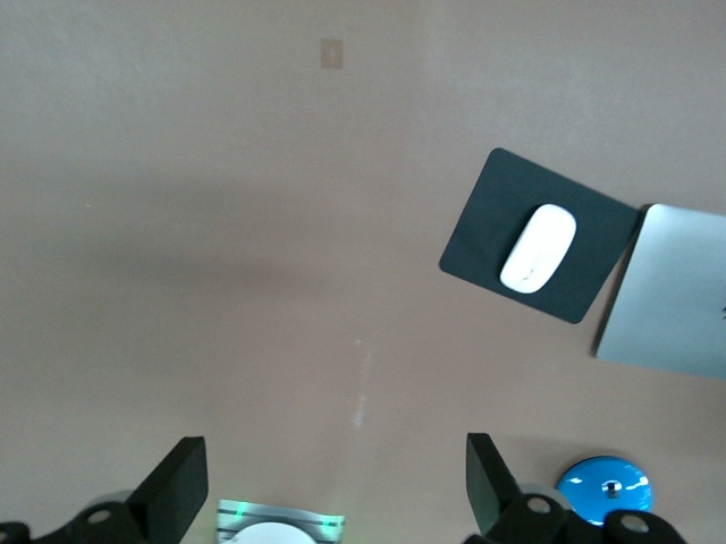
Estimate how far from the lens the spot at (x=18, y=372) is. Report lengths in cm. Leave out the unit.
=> 61.4
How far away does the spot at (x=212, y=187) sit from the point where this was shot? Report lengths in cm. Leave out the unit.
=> 53.0
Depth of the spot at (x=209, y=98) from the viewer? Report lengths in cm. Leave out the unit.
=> 49.9
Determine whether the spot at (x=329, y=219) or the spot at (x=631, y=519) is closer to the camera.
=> spot at (x=631, y=519)
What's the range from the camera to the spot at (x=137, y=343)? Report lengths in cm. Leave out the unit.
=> 59.8
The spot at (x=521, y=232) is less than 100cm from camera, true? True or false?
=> True
